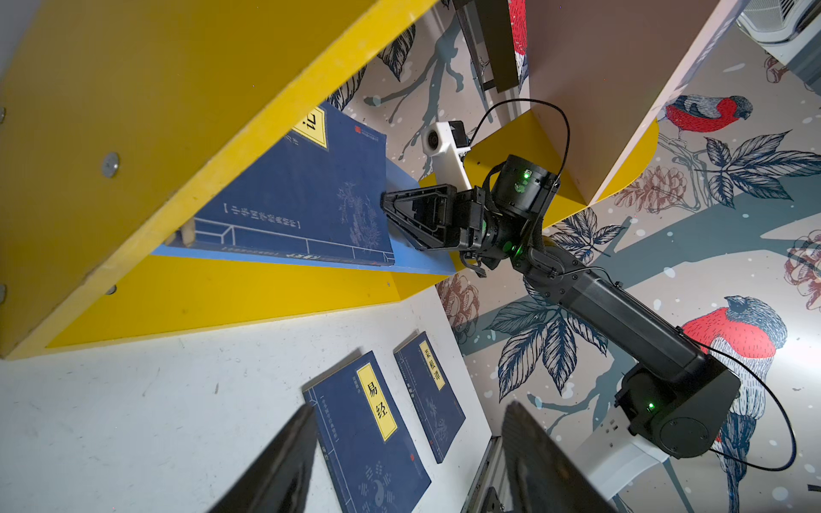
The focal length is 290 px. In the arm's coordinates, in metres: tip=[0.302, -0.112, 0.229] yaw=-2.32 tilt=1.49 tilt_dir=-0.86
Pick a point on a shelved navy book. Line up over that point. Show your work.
Shelved navy book: pixel (380, 478)
Going straight down, the gripper lands: below the image
Offset right in the image: about 0.246 m
Offset up in the image: about 0.098 m
Image right, in the arm's axes = (cos(yaw), sin(yaw)) = (cos(-2.32), sin(-2.32)) = (-0.681, -0.732)
Image up, in the arm's axes = (-sin(yaw), cos(yaw)) = (0.732, -0.681)
Move = offset right * image right + offset up * image up = 0.246 * (-0.681, -0.732) + 0.098 * (0.732, -0.681) = (-0.096, -0.247) m
Target = tip + move = (0.302, -0.112) + (-0.096, -0.247) = (0.206, -0.359) m
Length of the move = sqrt((-0.096)^2 + (-0.247)^2) = 0.265 m
Lined up to begin with (within 0.02 m)? 0.265 >= 0.02, so no
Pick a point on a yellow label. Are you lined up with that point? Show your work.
Yellow label: pixel (380, 410)
Going straight down, the gripper lands: below the image
Offset right in the image: about 0.230 m
Offset up in the image: about 0.169 m
Image right, in the arm's axes = (cos(yaw), sin(yaw)) = (cos(-2.32), sin(-2.32)) = (-0.681, -0.732)
Image up, in the arm's axes = (-sin(yaw), cos(yaw)) = (0.732, -0.681)
Move = offset right * image right + offset up * image up = 0.230 * (-0.681, -0.732) + 0.169 * (0.732, -0.681) = (-0.033, -0.283) m
Target = tip + move = (0.302, -0.112) + (-0.033, -0.283) = (0.269, -0.395) m
Length of the move = sqrt((-0.033)^2 + (-0.283)^2) = 0.285 m
Lined up (within 0.02 m)? 0.285 >= 0.02, so no
